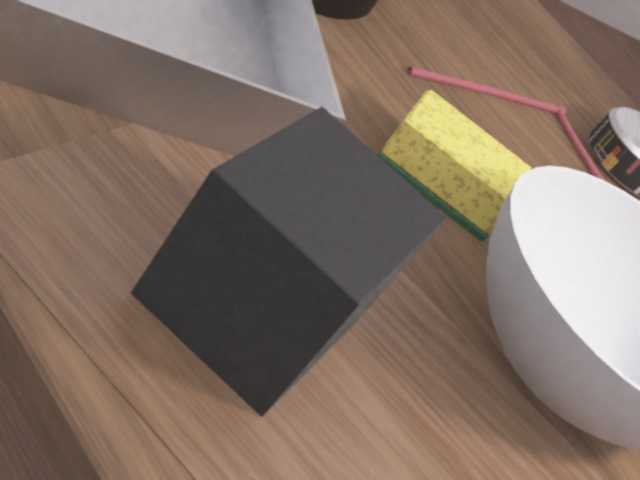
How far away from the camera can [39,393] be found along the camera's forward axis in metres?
0.438

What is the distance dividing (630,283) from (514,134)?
0.190 m

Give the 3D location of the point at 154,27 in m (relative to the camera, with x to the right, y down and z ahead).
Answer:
(-0.102, -0.130, 0.651)

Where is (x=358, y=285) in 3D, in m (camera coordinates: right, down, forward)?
(0.016, 0.019, 0.441)

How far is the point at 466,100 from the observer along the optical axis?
32.62 inches

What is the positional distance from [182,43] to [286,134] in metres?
0.193

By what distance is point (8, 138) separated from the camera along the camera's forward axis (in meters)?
0.519

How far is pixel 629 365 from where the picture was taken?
0.668 m

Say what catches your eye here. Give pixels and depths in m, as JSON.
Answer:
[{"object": "box", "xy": [284, 255], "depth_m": 0.442}]

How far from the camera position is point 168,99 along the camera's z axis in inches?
22.49

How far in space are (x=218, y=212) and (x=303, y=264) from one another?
0.043 meters

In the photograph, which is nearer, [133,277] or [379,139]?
[133,277]

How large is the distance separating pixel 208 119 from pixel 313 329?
0.597ft

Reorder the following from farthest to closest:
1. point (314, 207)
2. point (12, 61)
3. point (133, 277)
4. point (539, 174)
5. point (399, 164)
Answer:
point (399, 164) → point (539, 174) → point (12, 61) → point (133, 277) → point (314, 207)

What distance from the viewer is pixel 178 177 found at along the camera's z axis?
0.568 metres

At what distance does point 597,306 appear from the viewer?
68.4 cm

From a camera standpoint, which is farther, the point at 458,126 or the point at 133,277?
the point at 458,126

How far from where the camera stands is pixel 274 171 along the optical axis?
465mm
